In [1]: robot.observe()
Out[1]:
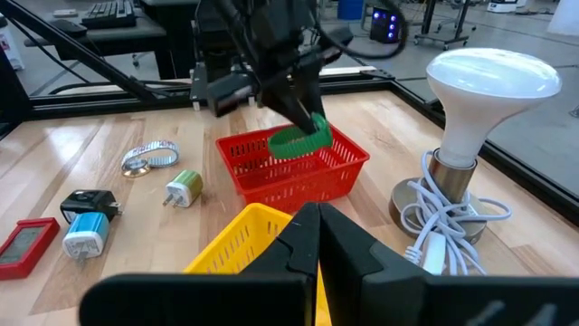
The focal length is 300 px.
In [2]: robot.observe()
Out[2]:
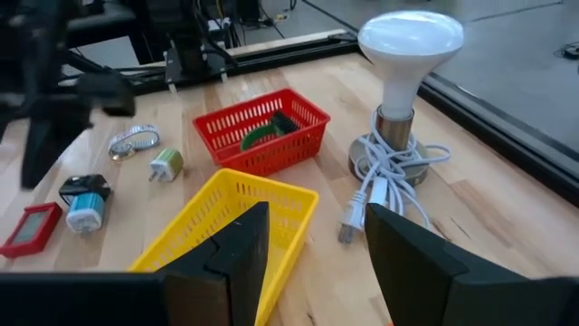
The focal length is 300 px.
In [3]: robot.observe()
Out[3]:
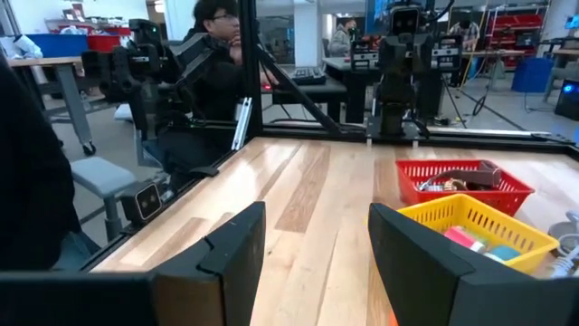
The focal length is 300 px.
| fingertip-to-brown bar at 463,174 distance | 42.3 cm |
